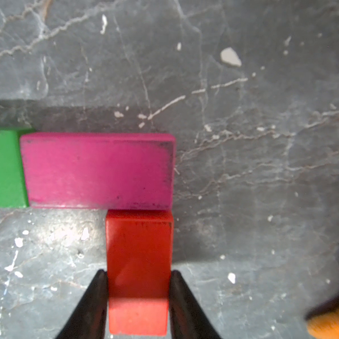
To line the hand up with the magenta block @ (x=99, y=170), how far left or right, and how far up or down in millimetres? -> 18 mm left, 54 mm up
